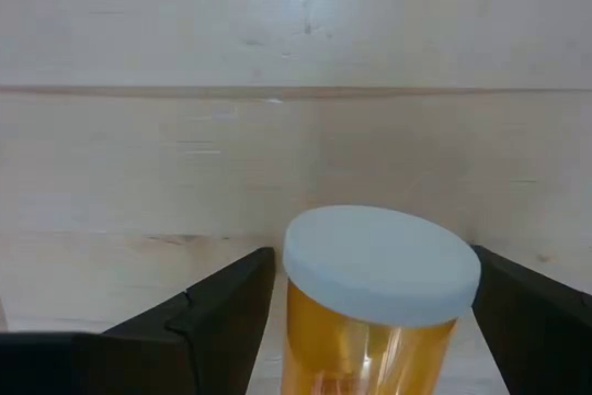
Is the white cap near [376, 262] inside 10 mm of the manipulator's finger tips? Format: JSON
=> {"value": false}
